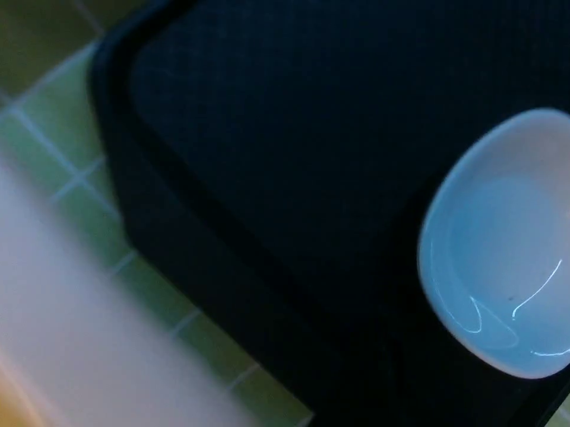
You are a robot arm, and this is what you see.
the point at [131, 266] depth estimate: 234 mm.
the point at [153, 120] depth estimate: 234 mm.
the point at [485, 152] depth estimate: 271 mm.
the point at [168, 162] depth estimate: 226 mm.
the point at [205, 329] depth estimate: 242 mm.
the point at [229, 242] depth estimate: 223 mm.
